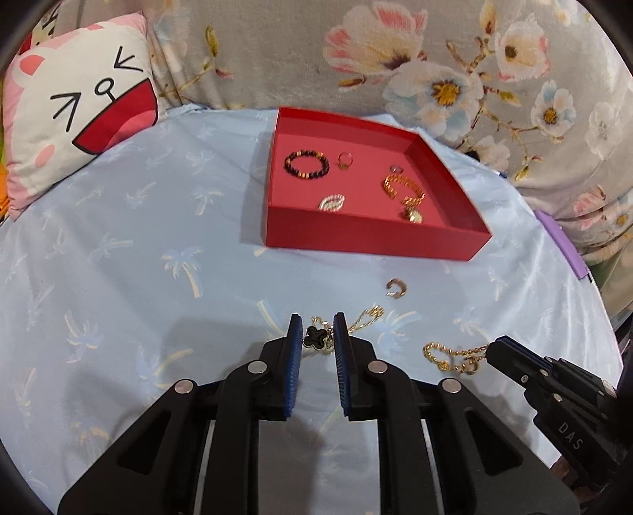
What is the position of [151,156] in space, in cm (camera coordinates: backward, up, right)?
(-27.4, 14.7, -24.3)

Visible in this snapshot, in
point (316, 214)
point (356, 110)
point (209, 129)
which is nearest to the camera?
point (316, 214)

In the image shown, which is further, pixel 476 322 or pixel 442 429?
pixel 476 322

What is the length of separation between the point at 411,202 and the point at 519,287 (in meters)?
0.198

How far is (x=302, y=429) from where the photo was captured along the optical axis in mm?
118

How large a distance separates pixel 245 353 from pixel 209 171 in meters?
0.225

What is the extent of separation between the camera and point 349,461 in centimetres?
10.7

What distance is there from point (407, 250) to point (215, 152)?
275mm

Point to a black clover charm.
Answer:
(317, 337)

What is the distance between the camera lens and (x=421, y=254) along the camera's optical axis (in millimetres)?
235

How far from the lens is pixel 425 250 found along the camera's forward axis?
0.230 metres

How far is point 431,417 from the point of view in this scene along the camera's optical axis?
6.4 centimetres

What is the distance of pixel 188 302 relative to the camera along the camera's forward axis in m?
0.159

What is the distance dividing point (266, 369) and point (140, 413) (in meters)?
0.108

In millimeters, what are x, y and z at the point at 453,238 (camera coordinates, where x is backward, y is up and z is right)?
(-218, 19, 138)

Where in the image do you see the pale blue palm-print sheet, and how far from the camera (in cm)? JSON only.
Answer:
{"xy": [138, 238], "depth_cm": 18.4}

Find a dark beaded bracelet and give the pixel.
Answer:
[306,165]

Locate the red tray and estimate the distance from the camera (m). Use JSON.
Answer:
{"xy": [376, 238], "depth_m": 0.209}

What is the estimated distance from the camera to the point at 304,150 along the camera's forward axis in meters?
0.330

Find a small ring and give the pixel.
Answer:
(344, 159)

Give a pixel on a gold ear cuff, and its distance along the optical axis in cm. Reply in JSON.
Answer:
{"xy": [396, 288], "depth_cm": 20.7}

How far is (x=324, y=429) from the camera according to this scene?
0.120m
